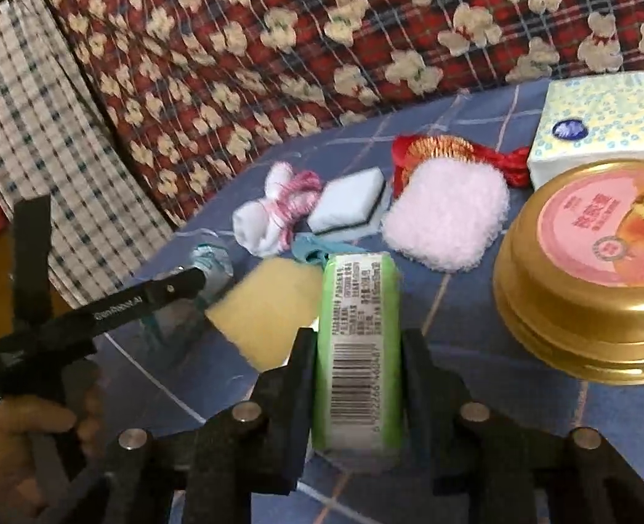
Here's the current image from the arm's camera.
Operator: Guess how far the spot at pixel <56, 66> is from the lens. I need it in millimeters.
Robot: 727 millimeters
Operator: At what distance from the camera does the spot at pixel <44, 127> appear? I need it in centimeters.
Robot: 76.3 centimeters
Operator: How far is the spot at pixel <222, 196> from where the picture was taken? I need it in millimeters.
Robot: 575 millimeters
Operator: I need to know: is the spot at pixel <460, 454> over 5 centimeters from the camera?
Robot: yes
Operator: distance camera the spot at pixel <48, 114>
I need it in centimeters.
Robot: 75.6 centimeters
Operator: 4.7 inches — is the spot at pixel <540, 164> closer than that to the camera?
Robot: no
